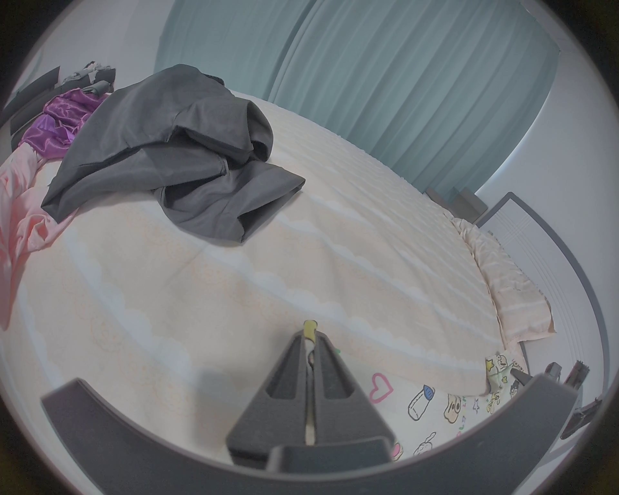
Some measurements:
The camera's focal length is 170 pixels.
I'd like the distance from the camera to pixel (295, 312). ~115 mm
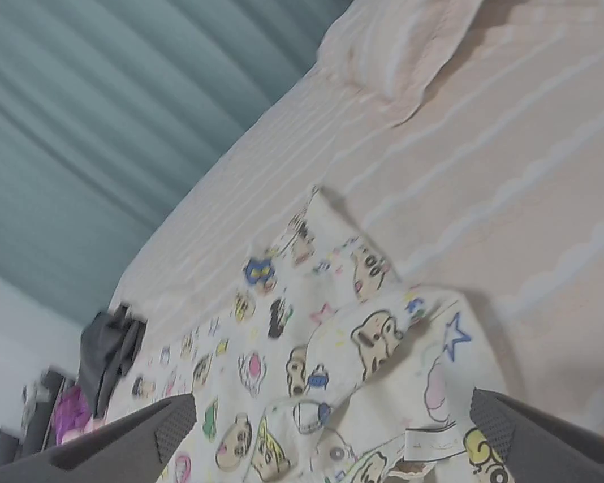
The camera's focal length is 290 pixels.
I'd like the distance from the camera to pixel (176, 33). ~1181 mm
